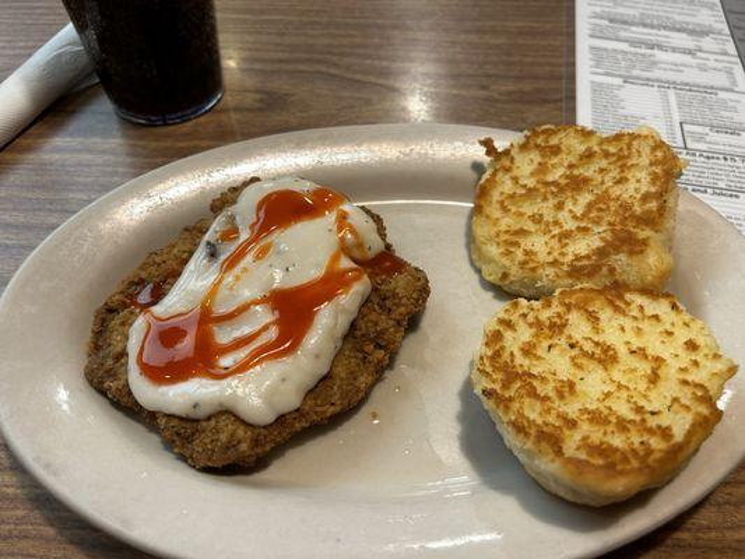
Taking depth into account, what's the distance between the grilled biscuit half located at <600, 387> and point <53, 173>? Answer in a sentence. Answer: A straight line from the grilled biscuit half located at <600, 387> to point <53, 173> would be 292 millimetres long.
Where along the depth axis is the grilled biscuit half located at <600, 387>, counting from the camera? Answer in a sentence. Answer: The grilled biscuit half located at <600, 387> appears at a camera distance of 346 millimetres.
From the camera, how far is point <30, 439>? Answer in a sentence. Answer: From where the picture was taken, point <30, 439> is about 343 millimetres away.
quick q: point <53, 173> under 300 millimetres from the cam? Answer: no
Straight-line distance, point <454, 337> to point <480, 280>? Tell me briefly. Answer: The distance of point <454, 337> from point <480, 280> is about 33 millimetres.
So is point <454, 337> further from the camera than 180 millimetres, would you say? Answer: yes
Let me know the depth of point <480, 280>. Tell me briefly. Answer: The distance between the lens and point <480, 280> is 423 millimetres.
